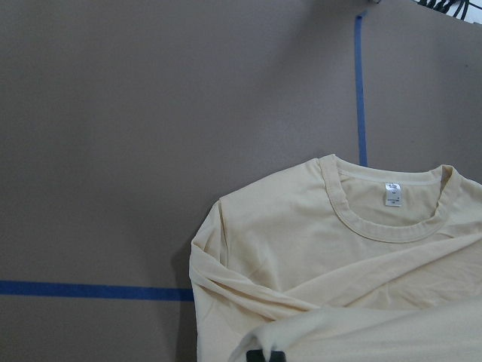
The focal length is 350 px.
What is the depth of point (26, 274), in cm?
26.8
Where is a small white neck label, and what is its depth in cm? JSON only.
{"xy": [394, 190], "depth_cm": 39.6}
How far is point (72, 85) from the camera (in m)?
0.31
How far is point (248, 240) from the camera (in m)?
0.33
